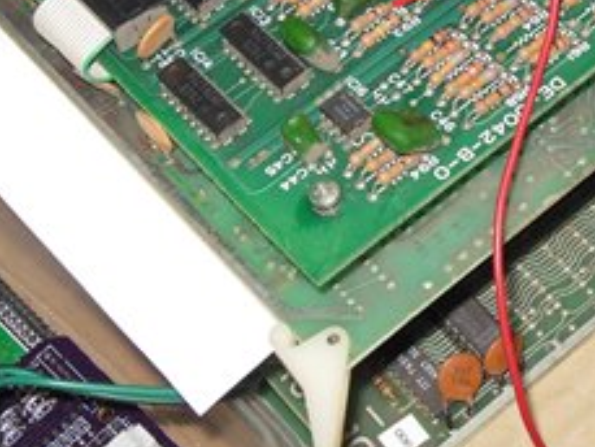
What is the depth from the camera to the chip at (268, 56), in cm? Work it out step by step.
Opposite edges: (226, 22), (298, 86)
Physical span across the view ≈ 1.9 cm
Span in the image = sqrt((298 - 226)^2 + (86 - 22)^2) = 96 px
Focal length ≈ 1680 px
Distance = focal length * physical span / span in the image = 1680 * 1.9 / 96 = 33.2 cm
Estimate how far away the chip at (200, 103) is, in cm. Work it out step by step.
Opposite edges: (164, 66), (230, 132)
Physical span across the view ≈ 1.8 cm
Span in the image = sqrt((230 - 164)^2 + (132 - 66)^2) = 93 px
Distance = focal length * physical span / span in the image = 1680 * 1.8 / 93 = 32.5 cm
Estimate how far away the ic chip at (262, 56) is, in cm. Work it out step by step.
Opposite edges: (227, 21), (298, 84)
Physical span across the view ≈ 1.9 cm
Span in the image = sqrt((298 - 227)^2 + (84 - 21)^2) = 95 px
Distance = focal length * physical span / span in the image = 1680 * 1.9 / 95 = 33.6 cm
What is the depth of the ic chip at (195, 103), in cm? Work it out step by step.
Opposite edges: (164, 66), (232, 131)
Physical span across the view ≈ 1.8 cm
Span in the image = sqrt((232 - 164)^2 + (131 - 66)^2) = 94 px
Distance = focal length * physical span / span in the image = 1680 * 1.8 / 94 = 32.2 cm
